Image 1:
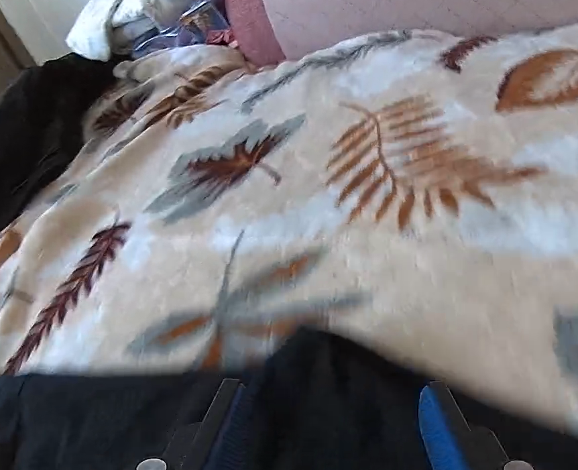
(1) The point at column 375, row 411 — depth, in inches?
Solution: 6.4 inches.
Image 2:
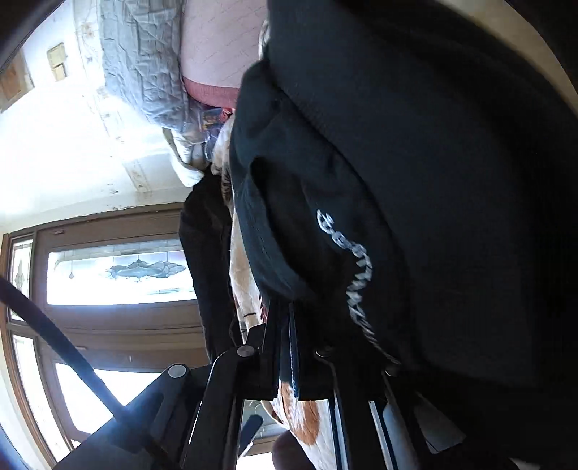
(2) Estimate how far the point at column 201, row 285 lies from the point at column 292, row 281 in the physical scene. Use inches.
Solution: 22.1 inches.
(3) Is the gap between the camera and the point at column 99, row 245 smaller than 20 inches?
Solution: No.
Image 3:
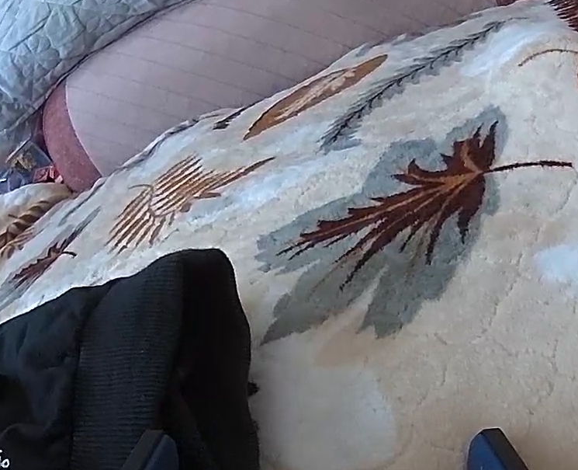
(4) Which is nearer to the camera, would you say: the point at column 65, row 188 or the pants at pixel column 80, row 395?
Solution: The pants at pixel column 80, row 395.
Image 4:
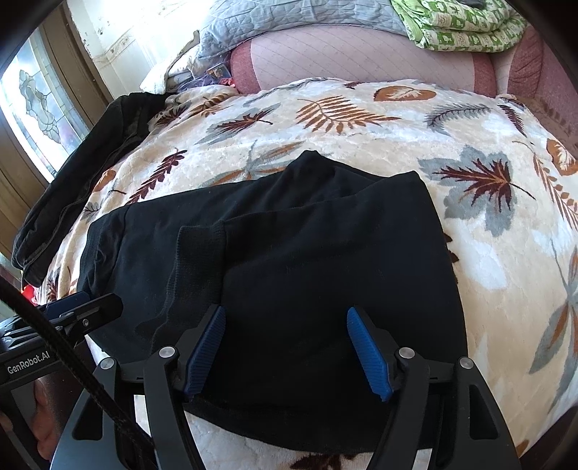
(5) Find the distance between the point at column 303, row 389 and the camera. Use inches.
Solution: 4.0 inches.
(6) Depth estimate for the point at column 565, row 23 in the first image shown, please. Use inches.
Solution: 14.6 inches.
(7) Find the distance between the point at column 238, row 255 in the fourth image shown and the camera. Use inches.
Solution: 5.9 inches.
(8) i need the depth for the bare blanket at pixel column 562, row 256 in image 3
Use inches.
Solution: 5.6 inches.
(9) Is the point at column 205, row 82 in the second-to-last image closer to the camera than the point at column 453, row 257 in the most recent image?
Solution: No.
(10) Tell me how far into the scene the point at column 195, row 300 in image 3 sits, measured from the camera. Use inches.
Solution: 6.2 inches.
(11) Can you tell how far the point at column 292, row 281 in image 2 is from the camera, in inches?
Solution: 4.1 inches.
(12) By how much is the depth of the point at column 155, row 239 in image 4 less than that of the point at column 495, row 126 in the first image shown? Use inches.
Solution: 3.6 inches.
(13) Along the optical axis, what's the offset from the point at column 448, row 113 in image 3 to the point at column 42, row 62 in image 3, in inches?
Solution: 14.7 inches.
